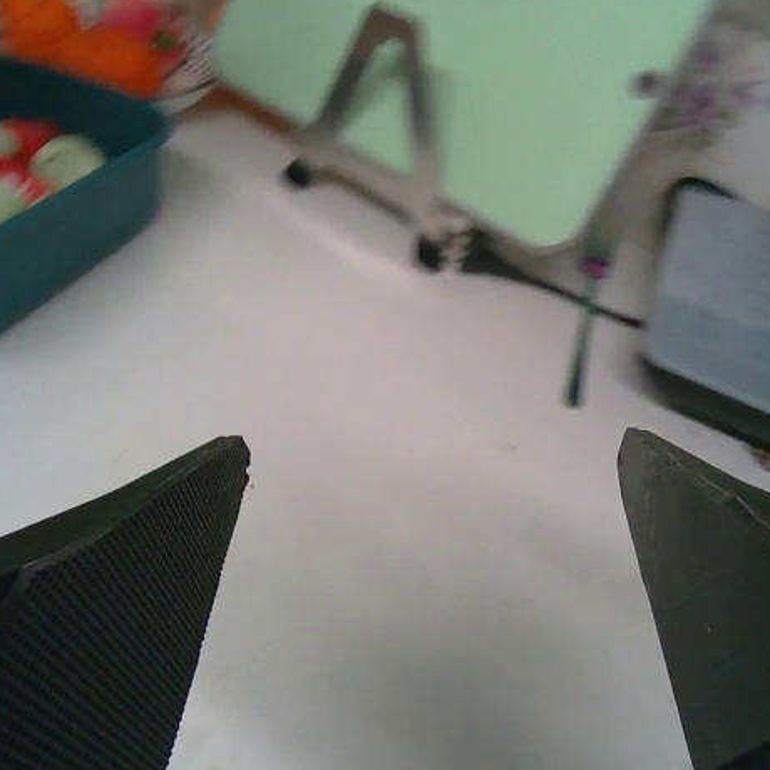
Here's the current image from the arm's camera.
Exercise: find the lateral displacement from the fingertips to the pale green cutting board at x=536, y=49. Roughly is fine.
Right by 7 cm
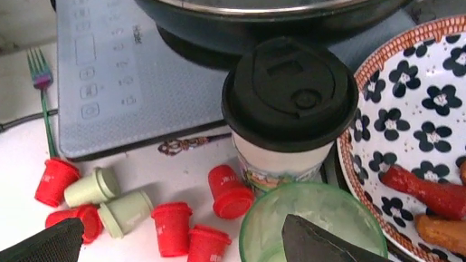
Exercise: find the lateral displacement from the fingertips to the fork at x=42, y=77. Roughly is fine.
Left by 17 cm
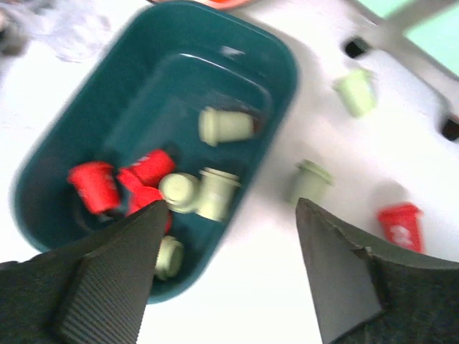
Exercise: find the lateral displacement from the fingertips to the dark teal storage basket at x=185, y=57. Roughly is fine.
Left by 5 cm
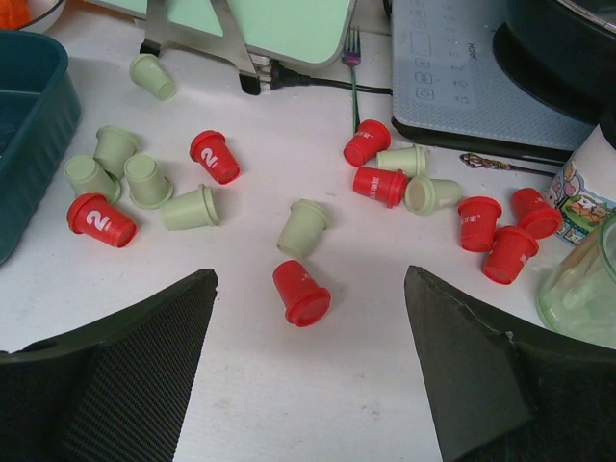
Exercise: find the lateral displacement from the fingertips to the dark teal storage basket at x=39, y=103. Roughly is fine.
Left by 21 cm
